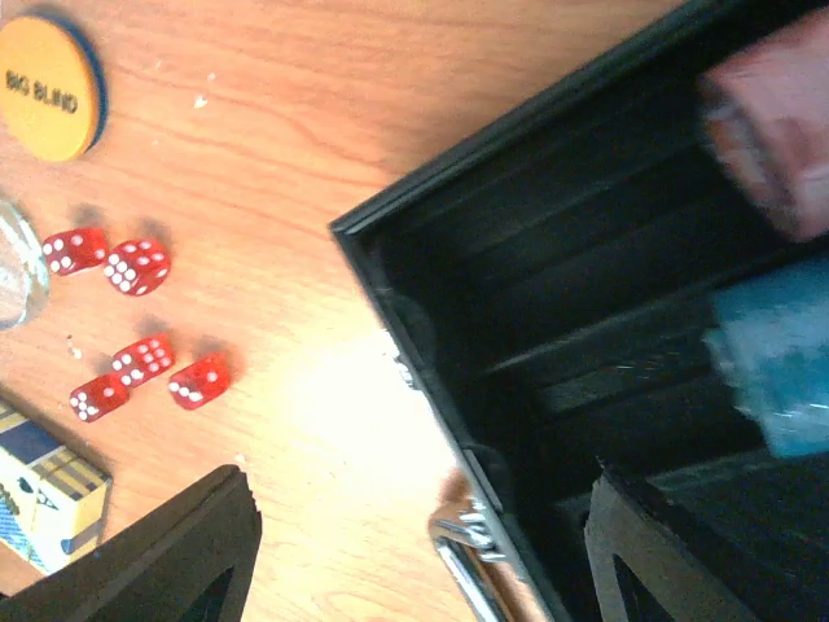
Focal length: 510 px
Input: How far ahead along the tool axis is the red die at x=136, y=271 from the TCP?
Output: That'd be 9.8 cm.
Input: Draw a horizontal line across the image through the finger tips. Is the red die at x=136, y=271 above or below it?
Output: The red die at x=136, y=271 appears above the finger tips in the image.
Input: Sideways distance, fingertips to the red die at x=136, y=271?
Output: Estimate: 10.4 cm left.
